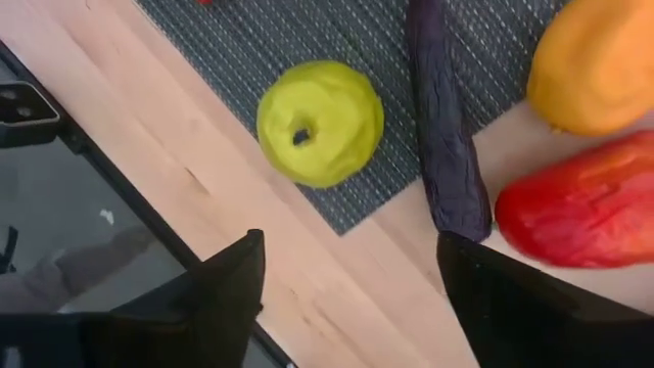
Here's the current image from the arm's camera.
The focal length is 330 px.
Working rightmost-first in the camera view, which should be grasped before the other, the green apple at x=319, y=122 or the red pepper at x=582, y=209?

the red pepper

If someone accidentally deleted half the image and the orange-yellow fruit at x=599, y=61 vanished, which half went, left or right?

right

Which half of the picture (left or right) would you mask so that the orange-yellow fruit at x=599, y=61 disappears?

right

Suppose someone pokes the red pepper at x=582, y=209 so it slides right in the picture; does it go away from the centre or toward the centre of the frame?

away from the centre

